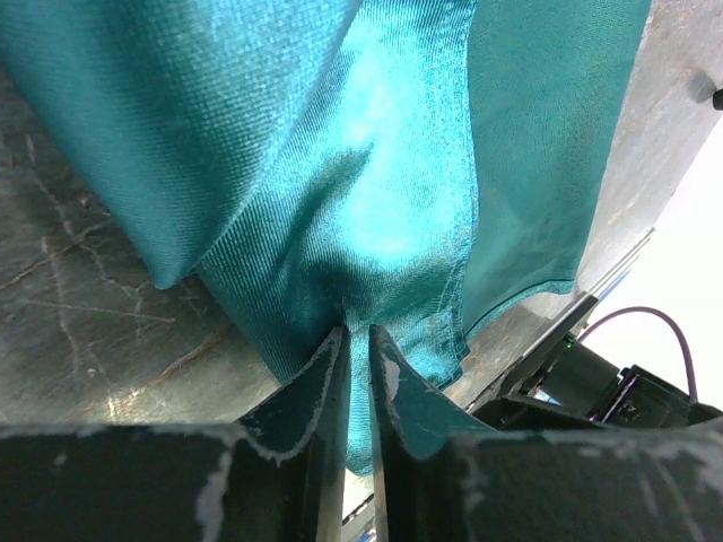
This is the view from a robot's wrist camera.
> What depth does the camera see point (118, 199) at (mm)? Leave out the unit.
72
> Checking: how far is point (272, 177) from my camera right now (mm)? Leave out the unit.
94
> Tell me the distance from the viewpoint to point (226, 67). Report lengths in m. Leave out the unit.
0.069
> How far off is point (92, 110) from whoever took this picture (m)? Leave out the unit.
0.062
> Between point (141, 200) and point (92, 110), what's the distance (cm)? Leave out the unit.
1.6
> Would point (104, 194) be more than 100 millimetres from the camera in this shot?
no
